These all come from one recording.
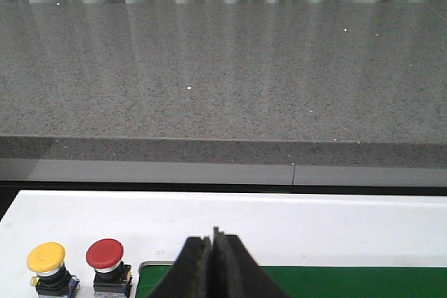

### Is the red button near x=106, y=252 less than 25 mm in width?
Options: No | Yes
No

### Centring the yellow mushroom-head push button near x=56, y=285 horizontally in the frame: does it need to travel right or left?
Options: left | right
right

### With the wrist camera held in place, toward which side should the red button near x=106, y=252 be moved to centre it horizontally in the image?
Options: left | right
right

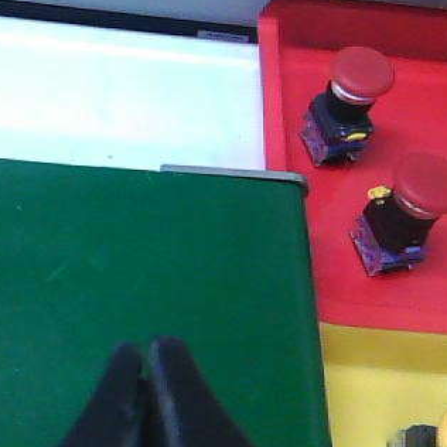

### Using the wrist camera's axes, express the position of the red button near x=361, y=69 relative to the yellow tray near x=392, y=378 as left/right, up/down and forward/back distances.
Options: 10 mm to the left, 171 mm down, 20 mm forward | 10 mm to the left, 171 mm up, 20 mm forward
10 mm to the left, 171 mm up, 20 mm forward

